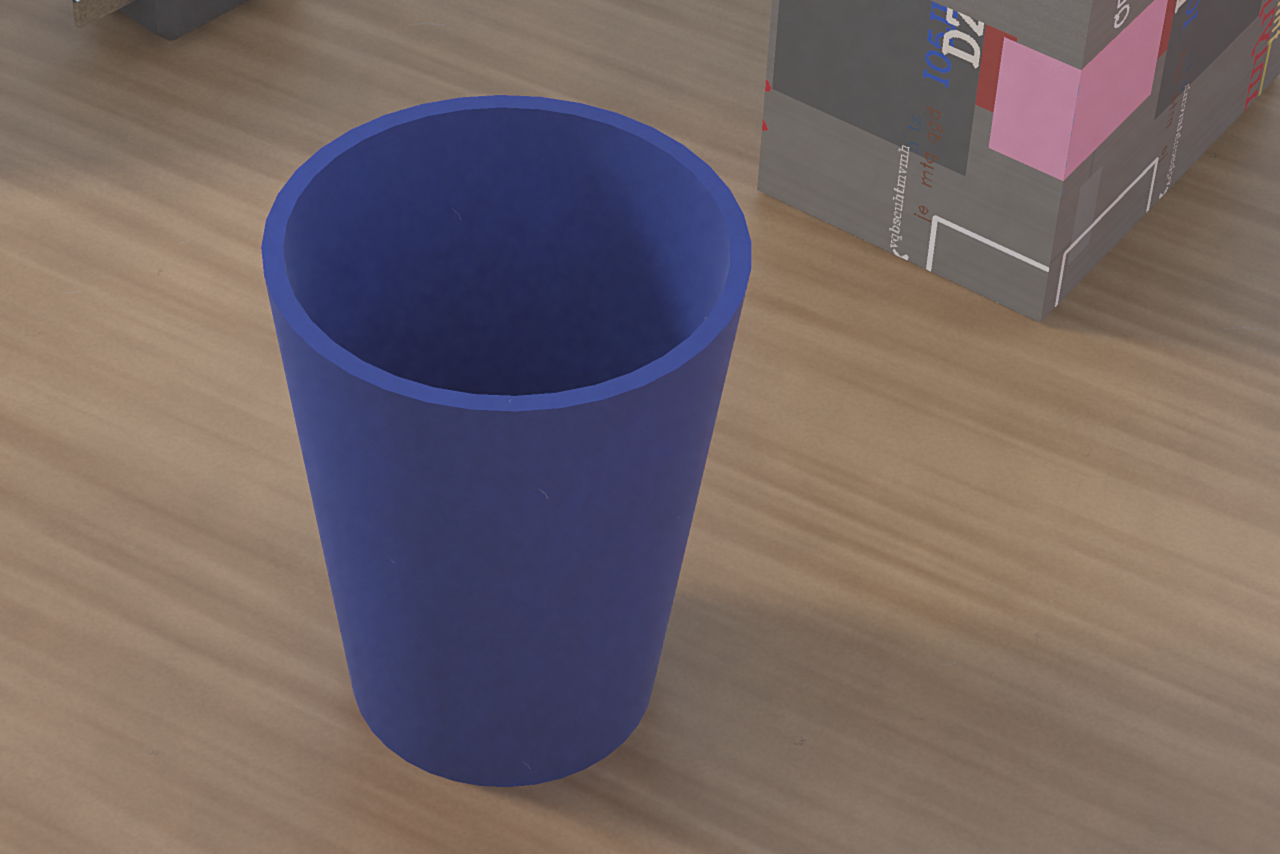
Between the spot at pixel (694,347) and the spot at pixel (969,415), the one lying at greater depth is the spot at pixel (969,415).
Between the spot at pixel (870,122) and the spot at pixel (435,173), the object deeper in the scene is the spot at pixel (870,122).
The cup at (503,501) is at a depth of 43.4 centimetres.
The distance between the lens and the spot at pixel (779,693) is 50.4 centimetres.
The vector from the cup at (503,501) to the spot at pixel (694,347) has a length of 3.3 centimetres.
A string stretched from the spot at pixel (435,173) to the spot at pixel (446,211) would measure 0.7 centimetres.
